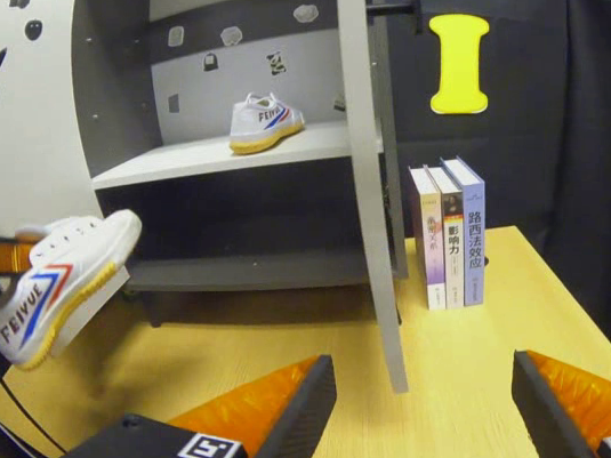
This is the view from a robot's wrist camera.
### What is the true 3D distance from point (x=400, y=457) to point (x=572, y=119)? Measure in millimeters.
1015 millimeters

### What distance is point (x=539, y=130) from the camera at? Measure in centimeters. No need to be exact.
83 centimeters

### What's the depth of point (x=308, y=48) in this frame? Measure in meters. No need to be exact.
0.64 meters

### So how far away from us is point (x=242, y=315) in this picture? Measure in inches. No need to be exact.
27 inches

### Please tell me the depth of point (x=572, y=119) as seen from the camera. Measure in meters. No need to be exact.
0.77 meters

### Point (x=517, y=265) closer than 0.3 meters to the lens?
no

